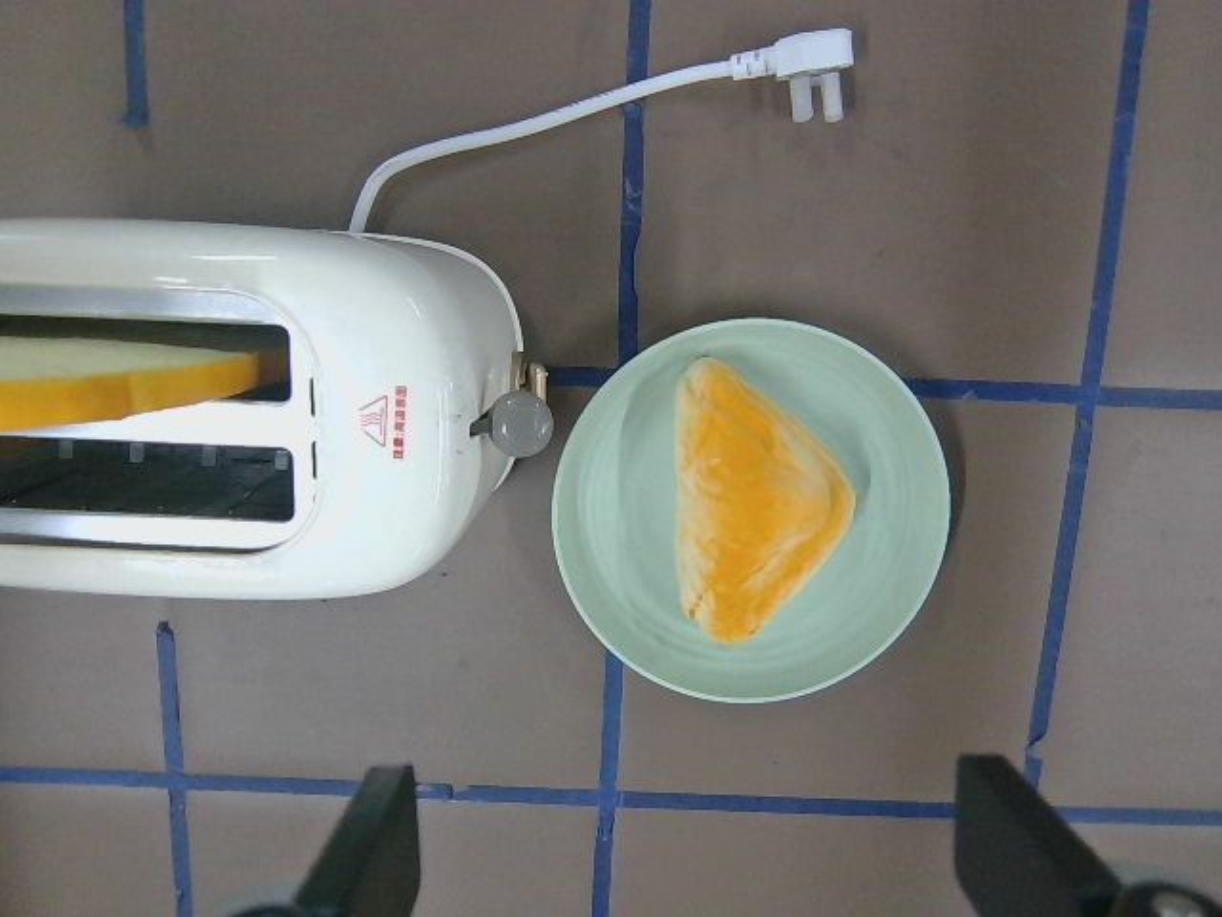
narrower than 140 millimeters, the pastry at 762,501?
Yes.
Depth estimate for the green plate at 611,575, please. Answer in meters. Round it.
0.46 meters.
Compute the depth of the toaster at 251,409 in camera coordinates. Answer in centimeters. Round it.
30 centimeters.
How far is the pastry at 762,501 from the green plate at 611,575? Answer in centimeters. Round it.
10 centimeters.
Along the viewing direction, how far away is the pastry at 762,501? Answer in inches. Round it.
16 inches.
